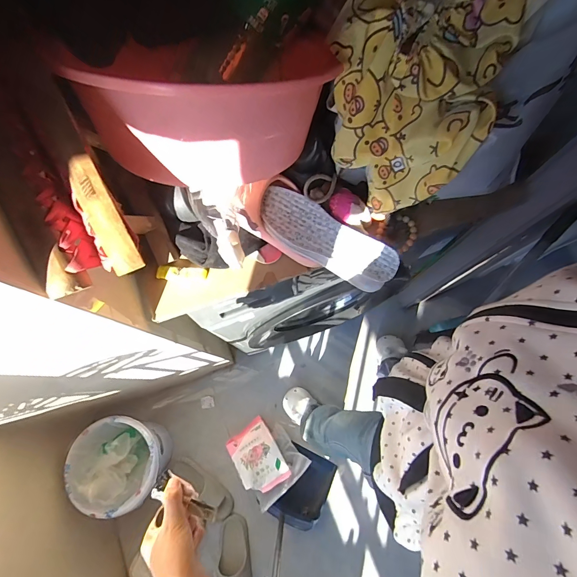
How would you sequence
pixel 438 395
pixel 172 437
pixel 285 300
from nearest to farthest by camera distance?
pixel 438 395 → pixel 285 300 → pixel 172 437

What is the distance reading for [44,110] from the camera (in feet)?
1.01

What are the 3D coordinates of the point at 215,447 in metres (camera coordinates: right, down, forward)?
(-0.271, 0.589, 1.242)

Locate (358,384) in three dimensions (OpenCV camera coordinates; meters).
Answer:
(0.272, 0.377, 1.315)

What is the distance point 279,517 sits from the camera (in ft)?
3.65

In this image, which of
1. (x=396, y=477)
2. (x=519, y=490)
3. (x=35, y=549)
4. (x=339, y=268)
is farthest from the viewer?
(x=35, y=549)

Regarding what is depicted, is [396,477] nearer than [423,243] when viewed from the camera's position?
Yes

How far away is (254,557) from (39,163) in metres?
1.31

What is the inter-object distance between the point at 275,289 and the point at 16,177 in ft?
1.38

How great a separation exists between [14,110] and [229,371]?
111.7 cm

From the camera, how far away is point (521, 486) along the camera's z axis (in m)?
0.18

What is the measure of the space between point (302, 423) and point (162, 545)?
88.3cm

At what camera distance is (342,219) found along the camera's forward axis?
0.55 meters

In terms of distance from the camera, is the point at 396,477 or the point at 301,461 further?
the point at 301,461

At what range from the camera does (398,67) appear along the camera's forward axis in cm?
38.2

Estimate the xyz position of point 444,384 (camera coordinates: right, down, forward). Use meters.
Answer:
(0.125, 0.077, 0.269)

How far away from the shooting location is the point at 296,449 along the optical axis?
3.945ft

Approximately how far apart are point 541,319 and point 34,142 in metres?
0.47

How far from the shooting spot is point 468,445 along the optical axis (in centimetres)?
21.8

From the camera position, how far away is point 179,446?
123.3 cm

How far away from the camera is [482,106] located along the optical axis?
395 millimetres

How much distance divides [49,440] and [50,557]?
0.33m
